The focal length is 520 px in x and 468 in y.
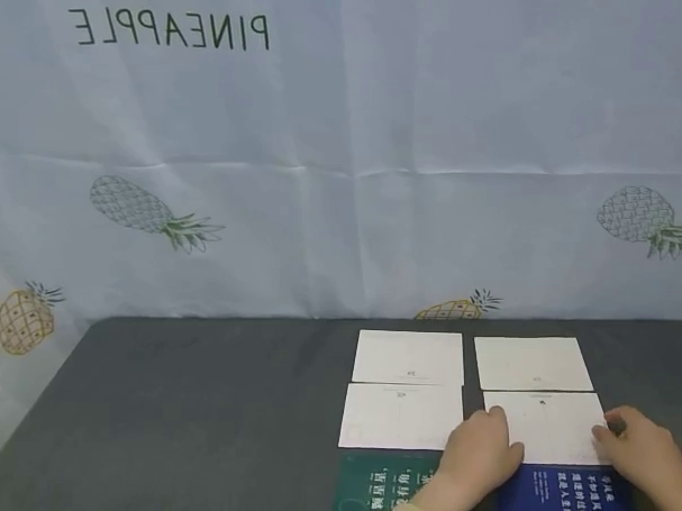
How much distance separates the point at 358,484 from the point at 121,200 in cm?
45.2

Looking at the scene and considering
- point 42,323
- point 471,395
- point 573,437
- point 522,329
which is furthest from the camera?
point 42,323

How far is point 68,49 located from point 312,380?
0.474 m

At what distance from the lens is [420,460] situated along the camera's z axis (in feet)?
1.895

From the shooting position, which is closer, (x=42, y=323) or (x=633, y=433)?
(x=633, y=433)

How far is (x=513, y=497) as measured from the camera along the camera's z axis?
53.3cm

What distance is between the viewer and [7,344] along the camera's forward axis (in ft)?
2.584

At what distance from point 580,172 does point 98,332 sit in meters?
0.689

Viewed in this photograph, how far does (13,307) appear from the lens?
79.3 centimetres

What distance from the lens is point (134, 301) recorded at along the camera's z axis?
79.0 centimetres

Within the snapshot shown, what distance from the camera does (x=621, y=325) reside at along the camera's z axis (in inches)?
28.36

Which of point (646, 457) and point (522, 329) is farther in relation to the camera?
point (522, 329)

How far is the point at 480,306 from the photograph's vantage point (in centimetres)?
72.2

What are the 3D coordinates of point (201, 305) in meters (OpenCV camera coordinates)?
(-0.196, 0.078, 0.789)

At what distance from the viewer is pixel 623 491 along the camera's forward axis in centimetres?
52.7

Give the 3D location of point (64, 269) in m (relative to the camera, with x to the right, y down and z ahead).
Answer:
(-0.363, 0.019, 0.754)

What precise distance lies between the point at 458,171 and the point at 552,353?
321 mm

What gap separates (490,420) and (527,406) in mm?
104

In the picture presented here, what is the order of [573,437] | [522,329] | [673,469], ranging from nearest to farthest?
1. [673,469]
2. [573,437]
3. [522,329]

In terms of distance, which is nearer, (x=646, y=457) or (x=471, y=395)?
(x=646, y=457)

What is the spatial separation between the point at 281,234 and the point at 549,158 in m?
0.344

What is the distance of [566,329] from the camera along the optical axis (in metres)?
0.707

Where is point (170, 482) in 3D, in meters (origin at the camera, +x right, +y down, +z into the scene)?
(-0.176, 0.265, 0.593)
